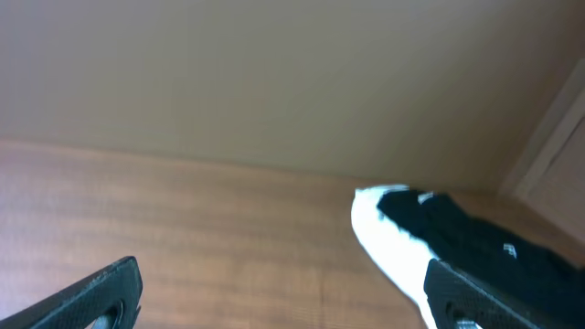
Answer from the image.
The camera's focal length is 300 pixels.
the white fabric at (400, 254) lateral displacement from the gripper axis:
6 in right
the white fabric at (400, 254) approach depth from the jaw tips:
10 in
